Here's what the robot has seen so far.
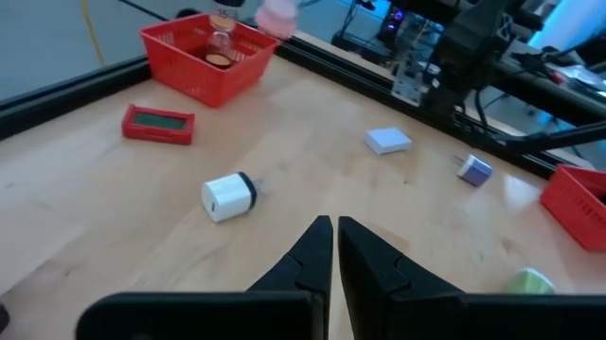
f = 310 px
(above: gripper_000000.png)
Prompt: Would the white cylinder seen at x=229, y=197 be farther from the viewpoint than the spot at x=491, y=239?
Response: No.

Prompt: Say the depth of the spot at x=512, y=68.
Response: 76.9 centimetres.

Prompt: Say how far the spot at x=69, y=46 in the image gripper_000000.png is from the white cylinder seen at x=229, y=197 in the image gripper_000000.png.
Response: 218.2 centimetres.

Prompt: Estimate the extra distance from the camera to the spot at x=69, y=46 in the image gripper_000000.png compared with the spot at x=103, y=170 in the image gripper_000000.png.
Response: 153.6 centimetres.

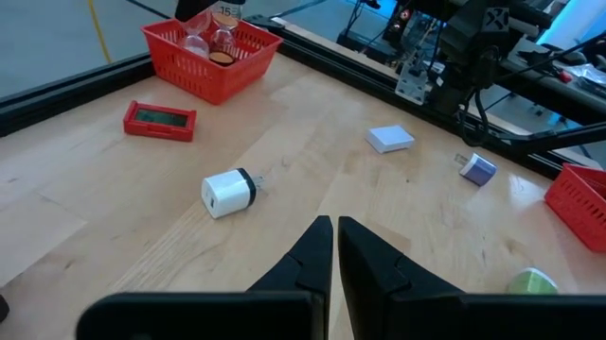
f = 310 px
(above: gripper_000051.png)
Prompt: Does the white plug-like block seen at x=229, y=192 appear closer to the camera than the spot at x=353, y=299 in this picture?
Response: No.

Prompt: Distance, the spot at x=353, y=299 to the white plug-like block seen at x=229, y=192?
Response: 16.9 centimetres.

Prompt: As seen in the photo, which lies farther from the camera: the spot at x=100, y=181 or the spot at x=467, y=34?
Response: The spot at x=467, y=34.

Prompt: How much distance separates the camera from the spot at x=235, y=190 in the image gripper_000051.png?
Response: 23.9 centimetres.

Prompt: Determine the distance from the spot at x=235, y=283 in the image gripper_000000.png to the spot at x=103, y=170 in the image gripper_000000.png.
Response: 14.6 centimetres.

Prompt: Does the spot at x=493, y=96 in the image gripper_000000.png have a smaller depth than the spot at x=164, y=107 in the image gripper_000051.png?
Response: No.

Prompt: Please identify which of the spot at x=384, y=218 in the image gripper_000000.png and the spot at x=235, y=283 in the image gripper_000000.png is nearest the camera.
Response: The spot at x=235, y=283 in the image gripper_000000.png.

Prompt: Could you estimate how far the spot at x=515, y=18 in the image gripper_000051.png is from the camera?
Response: 74.2 centimetres.

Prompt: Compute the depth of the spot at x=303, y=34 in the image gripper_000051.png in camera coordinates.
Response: 63.2 centimetres.

